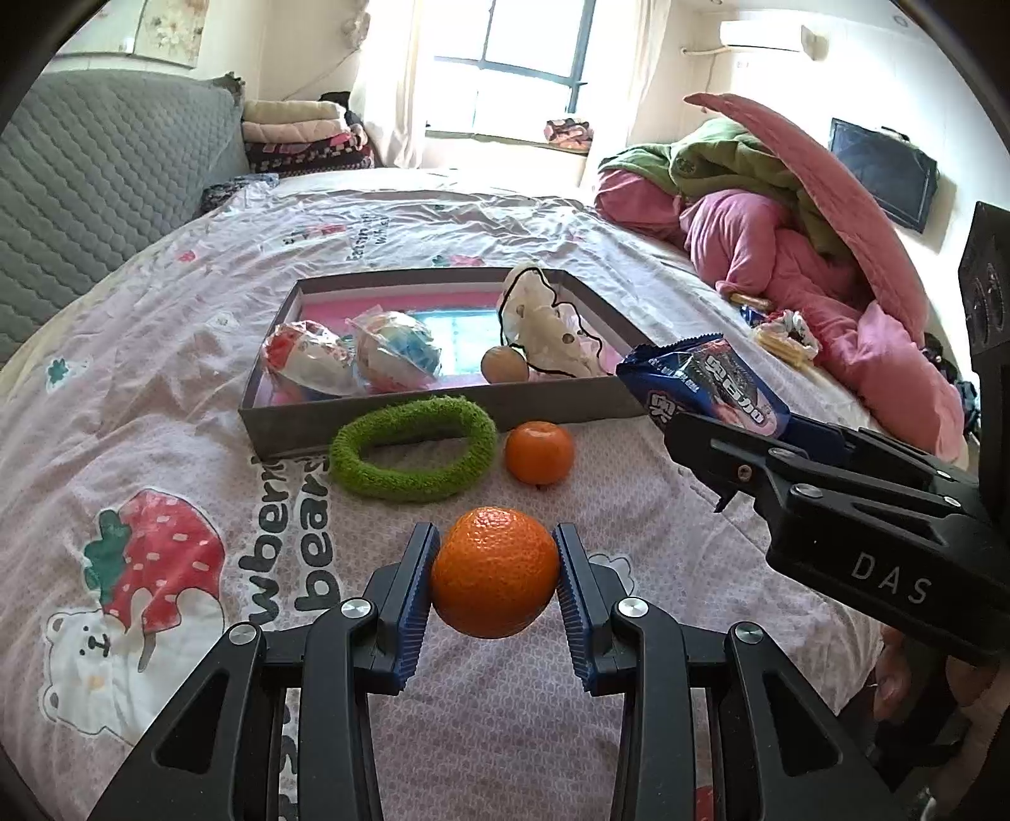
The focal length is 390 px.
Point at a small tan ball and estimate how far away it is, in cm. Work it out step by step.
Position in the image: (504, 365)
Opposite edges: (480, 366), (527, 363)
Apparent size = sqrt((527 - 480)^2 + (366 - 363)^2) = 47 px
Actual size: about 3.2 cm
Distance = focal length * actual size / apparent size = 390 * 3.2 / 47 = 26.6 cm
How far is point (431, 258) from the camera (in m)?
0.49
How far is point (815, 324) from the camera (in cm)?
46.2
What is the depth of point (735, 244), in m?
0.58
